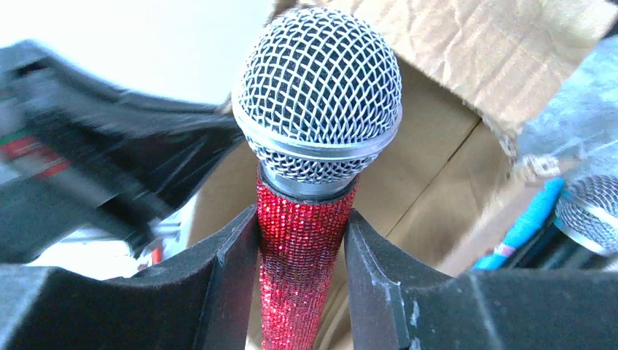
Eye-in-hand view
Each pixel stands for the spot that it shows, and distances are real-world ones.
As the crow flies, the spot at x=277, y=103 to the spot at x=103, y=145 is 108 millimeters.
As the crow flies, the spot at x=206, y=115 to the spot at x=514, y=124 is 163 millimeters.
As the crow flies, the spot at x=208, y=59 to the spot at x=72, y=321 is 492 millimeters.
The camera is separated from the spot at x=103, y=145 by 146 millimeters.
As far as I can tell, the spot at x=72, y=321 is 35 millimeters from the camera.
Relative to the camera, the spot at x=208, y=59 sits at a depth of 471 millimeters.
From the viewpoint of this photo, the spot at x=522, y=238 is 232 millimeters away.
